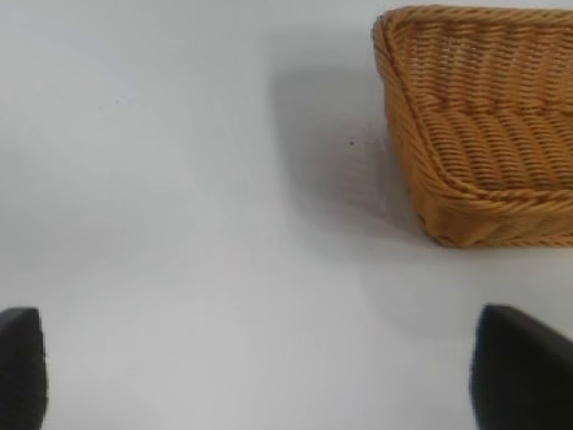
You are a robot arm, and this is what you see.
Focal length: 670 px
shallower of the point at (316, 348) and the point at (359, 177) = point at (316, 348)
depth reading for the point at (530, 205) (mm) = 390
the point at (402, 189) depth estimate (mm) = 503
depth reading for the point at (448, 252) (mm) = 469
